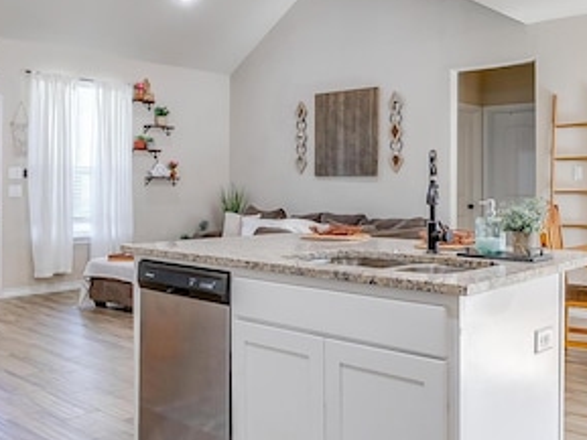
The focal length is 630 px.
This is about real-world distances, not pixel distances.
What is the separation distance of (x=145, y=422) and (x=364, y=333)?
135cm

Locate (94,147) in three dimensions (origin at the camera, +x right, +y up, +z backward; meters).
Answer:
(-2.09, 0.82, -7.45)

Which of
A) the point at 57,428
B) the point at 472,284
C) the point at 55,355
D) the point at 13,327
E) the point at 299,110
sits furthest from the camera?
the point at 299,110

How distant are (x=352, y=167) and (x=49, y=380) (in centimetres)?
378

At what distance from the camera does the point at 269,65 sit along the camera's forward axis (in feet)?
26.3

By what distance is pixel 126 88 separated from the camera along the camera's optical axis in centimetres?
764

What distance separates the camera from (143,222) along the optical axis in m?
7.98

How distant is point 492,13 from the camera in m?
5.54

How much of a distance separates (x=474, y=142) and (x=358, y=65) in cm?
169

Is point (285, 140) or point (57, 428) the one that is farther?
point (285, 140)

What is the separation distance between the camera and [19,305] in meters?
6.71

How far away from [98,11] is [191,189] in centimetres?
244

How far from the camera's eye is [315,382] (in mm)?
1986

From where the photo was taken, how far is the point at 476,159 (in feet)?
24.0

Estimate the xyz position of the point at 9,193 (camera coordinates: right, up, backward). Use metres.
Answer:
(-2.77, 0.29, -7.06)

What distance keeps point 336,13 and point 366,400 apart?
6.04 m

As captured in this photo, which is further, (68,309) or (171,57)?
(171,57)

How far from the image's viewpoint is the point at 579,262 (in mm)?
1989

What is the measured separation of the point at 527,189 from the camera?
7.11 m

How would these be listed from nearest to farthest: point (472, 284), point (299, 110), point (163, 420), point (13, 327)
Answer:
1. point (472, 284)
2. point (163, 420)
3. point (13, 327)
4. point (299, 110)

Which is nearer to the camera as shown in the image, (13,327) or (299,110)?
(13,327)

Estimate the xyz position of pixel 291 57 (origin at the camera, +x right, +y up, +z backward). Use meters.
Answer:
(0.01, 1.98, -7.71)

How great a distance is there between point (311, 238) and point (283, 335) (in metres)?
0.85
